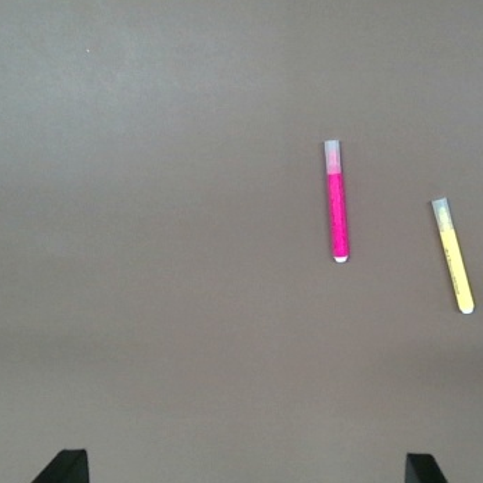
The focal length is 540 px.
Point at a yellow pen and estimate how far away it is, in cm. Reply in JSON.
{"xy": [440, 206], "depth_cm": 57.6}
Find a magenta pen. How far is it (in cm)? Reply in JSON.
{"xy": [332, 145], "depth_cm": 57.6}
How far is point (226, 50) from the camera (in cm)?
56.6
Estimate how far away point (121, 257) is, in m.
0.63
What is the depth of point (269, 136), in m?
0.58
